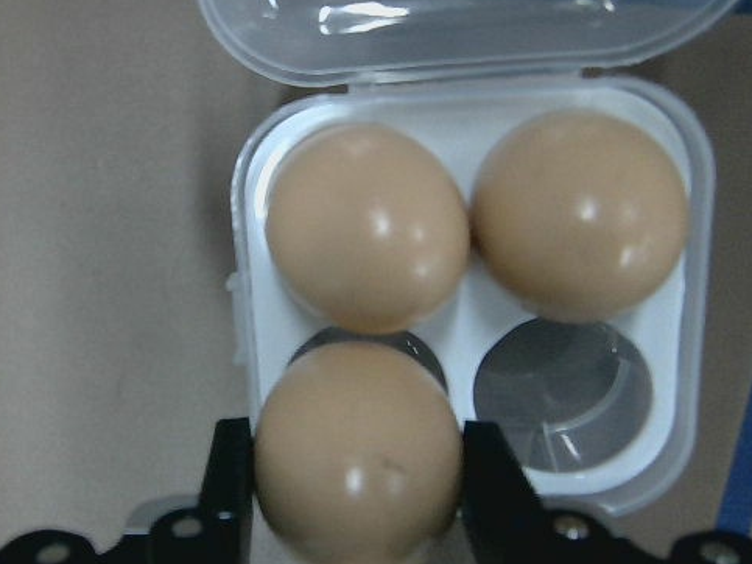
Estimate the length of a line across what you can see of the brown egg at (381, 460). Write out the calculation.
Actual size ≈ 3.9 cm
Endpoints: (254, 440), (460, 473)
Size in pixels = √((460 - 254)² + (473 - 440)²) = 209 px
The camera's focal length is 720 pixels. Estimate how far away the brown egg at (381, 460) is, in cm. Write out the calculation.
Depth = focal length × actual size / size in pixels = 720 × 3.9 / 209 = 13.4 cm
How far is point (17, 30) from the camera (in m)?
0.192
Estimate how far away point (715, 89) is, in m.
0.178
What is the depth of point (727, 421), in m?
0.197
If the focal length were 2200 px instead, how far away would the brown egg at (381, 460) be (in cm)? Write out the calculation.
Depth = focal length × actual size / size in pixels = 2200 × 3.9 / 209 = 41.1 cm
